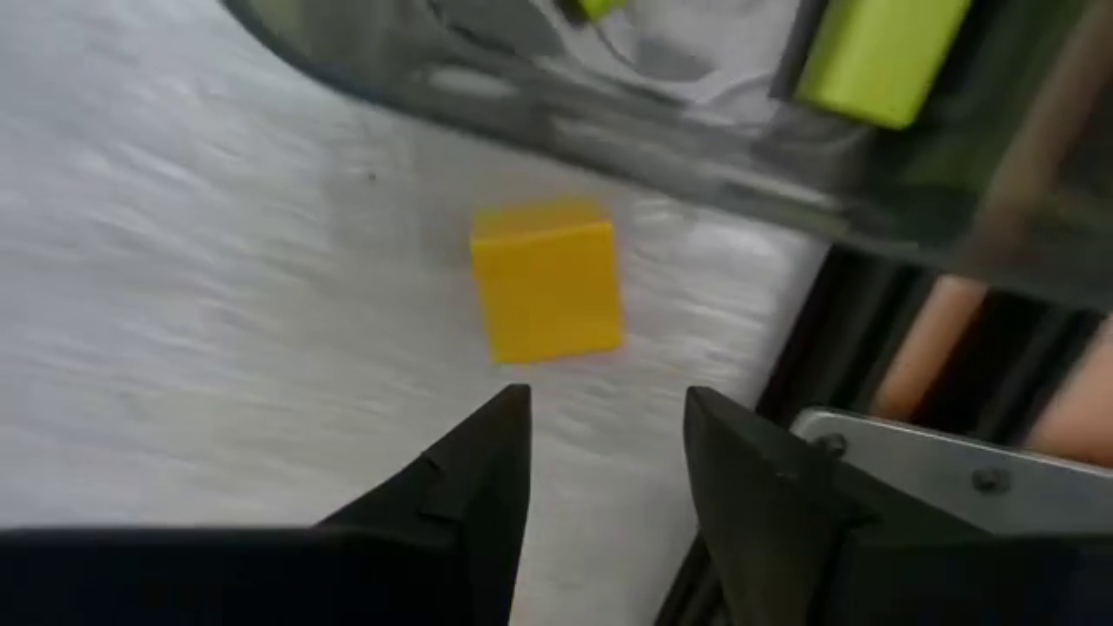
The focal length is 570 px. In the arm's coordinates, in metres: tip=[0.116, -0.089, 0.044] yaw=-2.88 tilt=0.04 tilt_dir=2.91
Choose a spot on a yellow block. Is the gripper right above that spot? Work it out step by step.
Yellow block: pixel (543, 244)
Spot straight below the gripper: (600, 355)
Offset right in the picture ≈ -0.013 m
Offset up in the picture ≈ 0.026 m
Picture right, in the arm's axes = (cos(yaw), sin(yaw)) = (cos(-2.88), sin(-2.88)) = (-0.966, -0.259)
Picture up, in the arm's axes = (-sin(yaw), cos(yaw)) = (0.259, -0.966)
Move = offset right × picture right + offset up × picture up = -0.013 × (-0.966, -0.259) + 0.026 × (0.259, -0.966) = (0.019, -0.022) m
Target = tip + move = (0.116, -0.089) + (0.019, -0.022) = (0.135, -0.111) m
Length of the move = √(0.019² + (-0.022)²) = 0.029 m
Lined up (within 0.02 m)? 0.029 ≥ 0.02, so no
